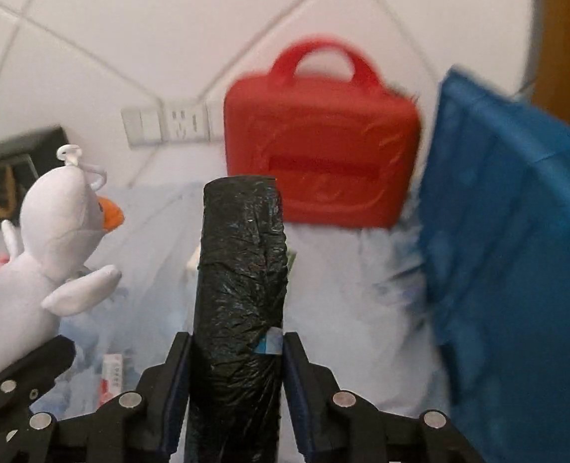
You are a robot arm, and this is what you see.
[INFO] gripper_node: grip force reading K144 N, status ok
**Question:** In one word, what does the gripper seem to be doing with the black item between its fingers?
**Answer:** Grasping

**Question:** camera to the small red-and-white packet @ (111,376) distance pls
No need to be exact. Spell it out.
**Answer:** Thirty-two centimetres.

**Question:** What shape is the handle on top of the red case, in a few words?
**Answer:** A curved arch

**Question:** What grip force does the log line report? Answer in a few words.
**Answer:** K144 N

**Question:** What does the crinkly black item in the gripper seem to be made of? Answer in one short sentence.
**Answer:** It seems to be made of thin black plastic.

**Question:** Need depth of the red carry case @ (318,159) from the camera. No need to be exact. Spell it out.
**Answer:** Forty-five centimetres.

